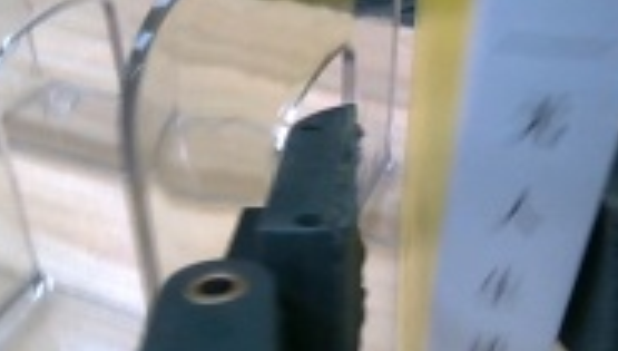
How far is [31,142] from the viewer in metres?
0.291

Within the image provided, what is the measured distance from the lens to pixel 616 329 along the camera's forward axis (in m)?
0.072

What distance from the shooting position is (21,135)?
295 millimetres

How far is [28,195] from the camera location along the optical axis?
26.7 centimetres

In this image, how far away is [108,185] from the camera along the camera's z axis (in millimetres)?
271

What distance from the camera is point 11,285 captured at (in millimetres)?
233

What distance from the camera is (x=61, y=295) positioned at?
231 millimetres

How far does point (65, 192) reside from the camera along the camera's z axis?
268 mm
